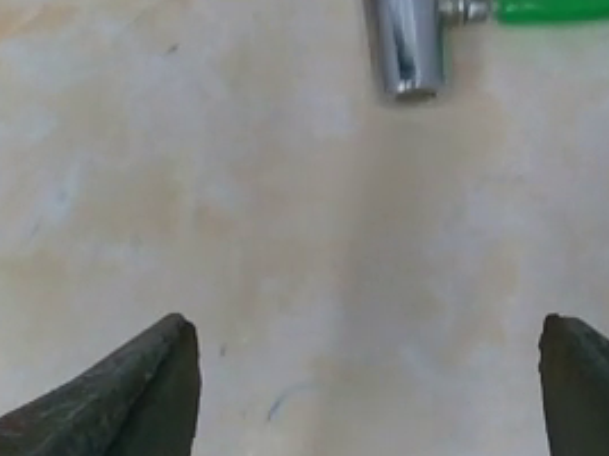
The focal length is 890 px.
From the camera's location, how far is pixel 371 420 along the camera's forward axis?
0.816 feet

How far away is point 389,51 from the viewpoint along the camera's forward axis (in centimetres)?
24.1

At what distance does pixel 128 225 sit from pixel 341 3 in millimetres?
90

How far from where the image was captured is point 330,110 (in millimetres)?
260

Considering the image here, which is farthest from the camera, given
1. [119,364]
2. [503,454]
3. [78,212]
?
[78,212]

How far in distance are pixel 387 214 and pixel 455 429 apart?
63 millimetres

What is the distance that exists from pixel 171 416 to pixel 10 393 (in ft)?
0.49

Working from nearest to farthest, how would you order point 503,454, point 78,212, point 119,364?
point 119,364, point 503,454, point 78,212

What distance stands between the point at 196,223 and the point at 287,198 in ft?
0.09

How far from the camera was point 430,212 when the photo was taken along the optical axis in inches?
9.96

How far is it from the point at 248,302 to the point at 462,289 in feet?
0.20

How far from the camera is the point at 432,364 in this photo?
0.815ft

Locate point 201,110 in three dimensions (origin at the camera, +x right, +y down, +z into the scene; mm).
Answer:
(-30, -35, 265)

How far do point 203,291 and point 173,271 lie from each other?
0.01m

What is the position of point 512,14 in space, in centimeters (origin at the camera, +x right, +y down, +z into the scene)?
(5.9, -6.0, 24.6)

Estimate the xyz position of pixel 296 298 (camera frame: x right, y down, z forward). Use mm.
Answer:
(-2, 20, 255)

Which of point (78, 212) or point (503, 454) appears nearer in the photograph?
point (503, 454)

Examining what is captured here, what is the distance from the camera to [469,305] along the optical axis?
0.25 m

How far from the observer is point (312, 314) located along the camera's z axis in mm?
254

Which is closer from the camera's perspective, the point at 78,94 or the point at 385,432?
the point at 385,432

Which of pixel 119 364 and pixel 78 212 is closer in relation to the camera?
pixel 119 364

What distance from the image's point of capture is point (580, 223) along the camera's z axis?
247 mm

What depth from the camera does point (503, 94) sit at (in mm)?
254
